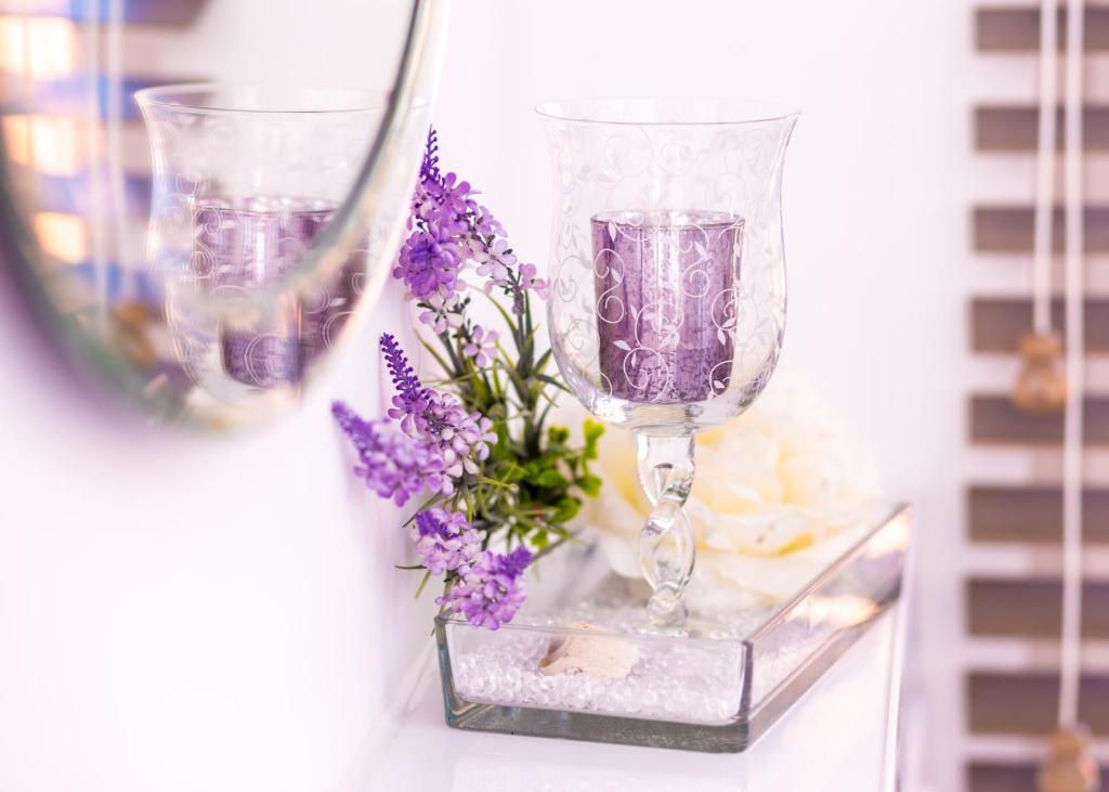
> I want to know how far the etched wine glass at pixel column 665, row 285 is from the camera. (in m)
0.675 m
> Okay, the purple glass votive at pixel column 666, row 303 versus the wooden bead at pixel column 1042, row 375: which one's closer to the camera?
the purple glass votive
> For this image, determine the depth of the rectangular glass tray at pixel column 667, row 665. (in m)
0.679 m
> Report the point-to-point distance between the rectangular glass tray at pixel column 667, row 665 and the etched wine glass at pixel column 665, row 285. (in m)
0.134 m
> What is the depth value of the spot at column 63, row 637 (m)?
0.504 m
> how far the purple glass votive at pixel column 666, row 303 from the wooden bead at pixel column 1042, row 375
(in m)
0.501 m
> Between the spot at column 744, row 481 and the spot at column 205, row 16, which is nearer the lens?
the spot at column 205, row 16
